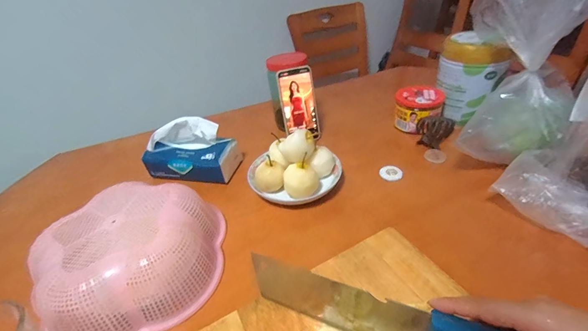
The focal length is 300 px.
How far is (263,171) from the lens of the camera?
51.3 centimetres

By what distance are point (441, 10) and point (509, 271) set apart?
156.1 centimetres

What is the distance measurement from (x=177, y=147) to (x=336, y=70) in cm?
109.4

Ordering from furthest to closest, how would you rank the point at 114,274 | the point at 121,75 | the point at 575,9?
the point at 121,75 → the point at 575,9 → the point at 114,274

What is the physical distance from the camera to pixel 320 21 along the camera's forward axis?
1.402m

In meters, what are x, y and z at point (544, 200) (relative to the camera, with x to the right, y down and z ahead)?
(0.342, 0.048, 0.403)

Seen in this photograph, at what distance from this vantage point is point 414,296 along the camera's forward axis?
34.5 cm

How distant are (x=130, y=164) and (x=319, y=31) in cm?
108.7

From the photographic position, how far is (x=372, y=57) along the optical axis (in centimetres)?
168.3

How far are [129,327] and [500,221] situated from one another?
1.741ft

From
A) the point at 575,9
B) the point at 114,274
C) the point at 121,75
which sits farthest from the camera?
the point at 121,75

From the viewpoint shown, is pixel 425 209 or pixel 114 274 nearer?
pixel 114 274

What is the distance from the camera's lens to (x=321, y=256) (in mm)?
437

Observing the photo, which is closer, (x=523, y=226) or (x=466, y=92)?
(x=523, y=226)

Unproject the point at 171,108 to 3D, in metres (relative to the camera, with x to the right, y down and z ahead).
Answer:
(-0.611, -0.286, 1.474)

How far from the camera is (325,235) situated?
0.457 m

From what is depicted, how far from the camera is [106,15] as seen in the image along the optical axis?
4.114 ft

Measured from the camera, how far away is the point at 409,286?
14.09 inches

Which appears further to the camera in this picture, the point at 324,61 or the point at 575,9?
the point at 324,61

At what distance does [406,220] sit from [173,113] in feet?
4.352

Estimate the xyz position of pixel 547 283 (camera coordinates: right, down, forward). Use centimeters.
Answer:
(32.3, 15.0, 37.7)

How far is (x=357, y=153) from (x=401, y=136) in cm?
11.5

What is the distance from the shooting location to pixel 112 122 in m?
1.364
